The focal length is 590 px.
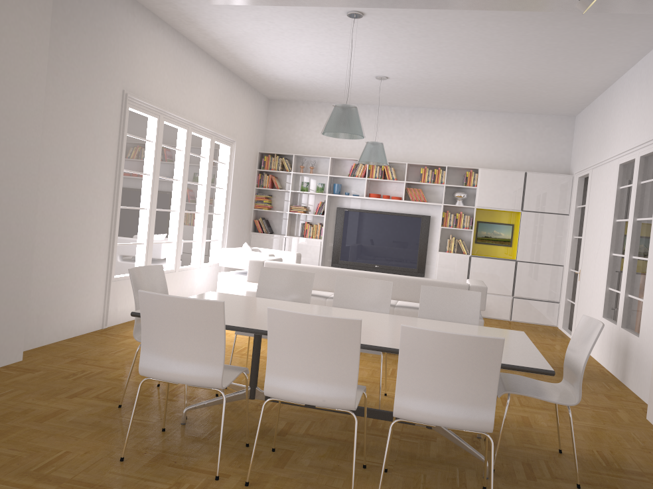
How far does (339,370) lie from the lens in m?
2.91

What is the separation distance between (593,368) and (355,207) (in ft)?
16.5

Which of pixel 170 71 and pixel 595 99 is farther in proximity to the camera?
pixel 595 99

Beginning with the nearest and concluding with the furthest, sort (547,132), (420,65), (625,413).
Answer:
(625,413), (420,65), (547,132)

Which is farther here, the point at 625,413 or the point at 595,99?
the point at 595,99

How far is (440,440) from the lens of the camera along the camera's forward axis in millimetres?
3926

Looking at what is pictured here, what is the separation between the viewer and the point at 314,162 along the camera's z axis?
1065 centimetres

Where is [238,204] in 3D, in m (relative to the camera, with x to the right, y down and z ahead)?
(-1.48, -0.68, 9.87)

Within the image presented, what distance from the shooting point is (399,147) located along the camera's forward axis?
34.2ft

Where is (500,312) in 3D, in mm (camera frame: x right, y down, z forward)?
(2872, 1125, 9783)

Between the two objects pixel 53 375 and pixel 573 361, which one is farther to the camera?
pixel 53 375

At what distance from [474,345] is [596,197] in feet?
20.1

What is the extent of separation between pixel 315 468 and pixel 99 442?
48.7 inches

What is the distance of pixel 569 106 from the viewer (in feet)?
30.0

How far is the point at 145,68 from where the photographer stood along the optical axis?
6484 mm

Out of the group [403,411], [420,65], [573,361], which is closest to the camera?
[403,411]

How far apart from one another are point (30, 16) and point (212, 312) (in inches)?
120

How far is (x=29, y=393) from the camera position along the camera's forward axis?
403 centimetres

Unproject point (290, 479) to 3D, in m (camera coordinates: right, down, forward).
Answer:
(-0.19, 1.24, 3.13)

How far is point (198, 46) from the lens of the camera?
7721 millimetres

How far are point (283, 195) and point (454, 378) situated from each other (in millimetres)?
8269

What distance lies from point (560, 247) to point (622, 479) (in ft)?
21.2

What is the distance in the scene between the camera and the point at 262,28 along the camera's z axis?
6.71 meters
